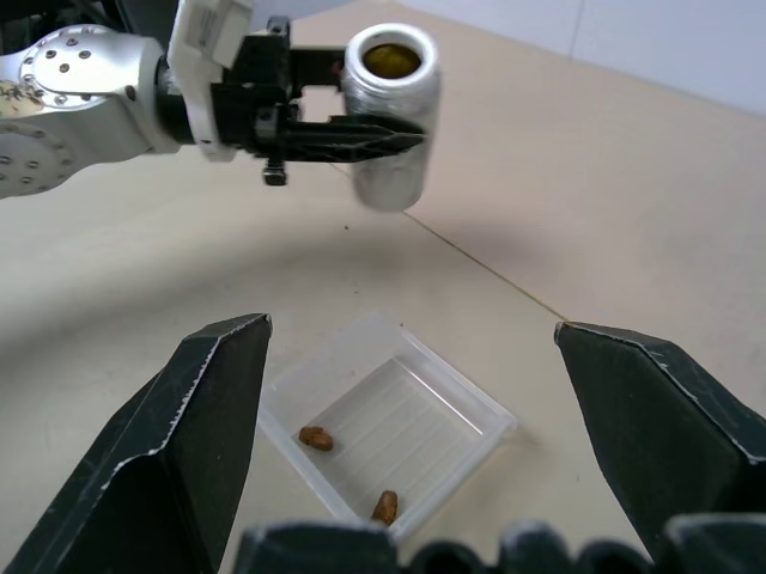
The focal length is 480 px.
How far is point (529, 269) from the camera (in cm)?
34.6
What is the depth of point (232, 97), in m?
0.224
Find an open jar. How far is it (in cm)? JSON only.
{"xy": [390, 109], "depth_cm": 22.8}
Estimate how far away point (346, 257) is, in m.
0.358
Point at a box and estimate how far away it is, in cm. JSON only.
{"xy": [390, 426], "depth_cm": 26.4}
